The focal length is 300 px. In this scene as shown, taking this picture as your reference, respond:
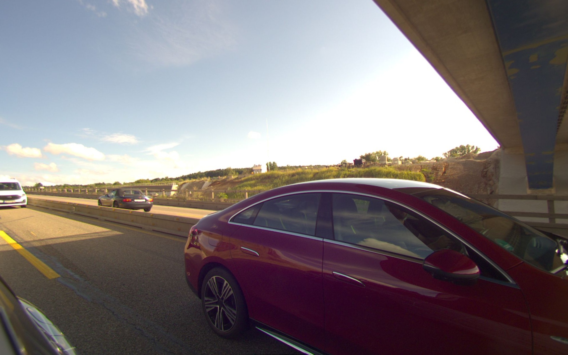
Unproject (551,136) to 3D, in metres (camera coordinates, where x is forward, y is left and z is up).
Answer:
(21.57, -19.87, 2.84)

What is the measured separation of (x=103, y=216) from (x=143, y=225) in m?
3.69

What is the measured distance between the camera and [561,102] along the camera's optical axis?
16415mm

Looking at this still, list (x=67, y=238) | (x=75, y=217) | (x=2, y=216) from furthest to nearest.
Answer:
(x=2, y=216)
(x=75, y=217)
(x=67, y=238)

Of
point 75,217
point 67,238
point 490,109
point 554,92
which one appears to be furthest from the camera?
point 490,109

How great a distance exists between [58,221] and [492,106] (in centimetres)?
2613

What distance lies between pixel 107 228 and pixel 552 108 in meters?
23.6

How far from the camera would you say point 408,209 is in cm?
308

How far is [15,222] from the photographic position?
11183 mm

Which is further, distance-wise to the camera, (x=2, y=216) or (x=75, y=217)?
(x=2, y=216)

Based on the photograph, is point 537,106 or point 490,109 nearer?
point 537,106

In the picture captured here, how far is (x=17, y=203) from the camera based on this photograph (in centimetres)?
1835

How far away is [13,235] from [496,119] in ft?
101

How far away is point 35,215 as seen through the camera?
45.3 ft

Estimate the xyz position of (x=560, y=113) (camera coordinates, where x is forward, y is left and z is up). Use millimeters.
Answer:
(17709, -16830, 3700)

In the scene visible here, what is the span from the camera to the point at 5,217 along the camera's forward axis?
1314 centimetres

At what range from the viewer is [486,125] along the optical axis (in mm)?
26446

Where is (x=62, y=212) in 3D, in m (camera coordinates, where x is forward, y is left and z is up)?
(15.26, 11.23, -1.81)

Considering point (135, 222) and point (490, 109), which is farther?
point (490, 109)

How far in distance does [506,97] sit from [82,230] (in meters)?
23.4

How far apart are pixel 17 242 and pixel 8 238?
980mm

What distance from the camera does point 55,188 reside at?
5287 centimetres

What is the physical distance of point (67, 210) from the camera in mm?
14749
